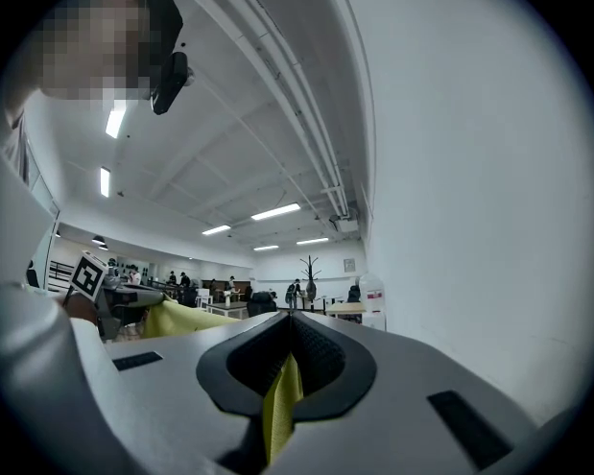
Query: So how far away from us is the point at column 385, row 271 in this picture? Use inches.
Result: 58.1 inches.
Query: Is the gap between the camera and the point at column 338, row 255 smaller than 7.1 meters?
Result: yes
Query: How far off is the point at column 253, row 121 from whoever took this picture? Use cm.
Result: About 199.8 centimeters.
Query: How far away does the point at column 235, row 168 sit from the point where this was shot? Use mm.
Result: Around 2920 millimeters.
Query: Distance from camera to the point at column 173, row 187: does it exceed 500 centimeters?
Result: no
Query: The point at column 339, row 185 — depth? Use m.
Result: The depth is 2.188 meters.
